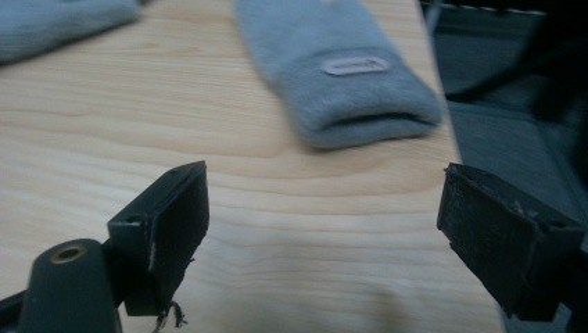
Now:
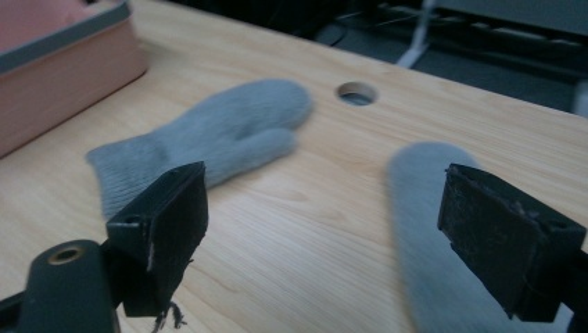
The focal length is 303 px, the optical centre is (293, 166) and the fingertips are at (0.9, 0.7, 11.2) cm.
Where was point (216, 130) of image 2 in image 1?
out of view
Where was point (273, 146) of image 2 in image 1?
[109, 5]
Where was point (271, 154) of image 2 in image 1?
[109, 15]
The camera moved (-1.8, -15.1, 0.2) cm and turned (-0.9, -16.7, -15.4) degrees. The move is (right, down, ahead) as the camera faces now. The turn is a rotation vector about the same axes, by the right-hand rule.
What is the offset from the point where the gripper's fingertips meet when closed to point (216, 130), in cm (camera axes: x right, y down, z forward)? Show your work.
Match in image 1: out of view, so can't triangulate
Depth by eye ≈ 29.0 cm
Right of the camera = (x − centre x) × depth ÷ focal length = (216 − 293) × 29.0 ÷ 303 = -7.4 cm
Down from the camera = (y − centre y) × depth ÷ focal length = (130 − 166) × 29.0 ÷ 303 = -3.4 cm
From the fingertips = (right, down, depth) − fingertips = (-7.4, -3.4, 29.0) − (0.9, 0.7, 11.2) = (-8.3, -4.1, 17.8) cm
Is that point where the fingertips would close? no
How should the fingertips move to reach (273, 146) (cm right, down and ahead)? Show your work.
Match in image 1: (109, 5)
Lens distortion: small
With the camera's turn undone = (109, 5) rotated by (0.9, 16.7, 15.4) degrees = (255, -13)
Disparity in y = -13 − 146 = -159 px
Pixels from centre = -13 − 166 = -179 px
Depth = (focal length × move down − pixels from centre × move ahead) ÷ disparity = (303 × (-15.1) − (-179) × 0.2) ÷ (-159) = (-4575.3 − (-35.8)) ÷ (-159) = -4539.5 ÷ (-159) = 28.6 cm
Right of the camera = (x − centre x) × depth ÷ focal length = (273 − 293) × 28.6 ÷ 303 = -1.9 cm
Down from the camera = (y − centre y) × depth ÷ focal length = (146 − 166) × 28.6 ÷ 303 = -1.9 cm
From the fingertips = (right, down, depth) − fingertips = (-1.9, -1.9, 28.6) − (0.9, 0.7, 11.2) = (-2.8, -2.6, 17.4) cm
Is that point where the fingertips would close? no
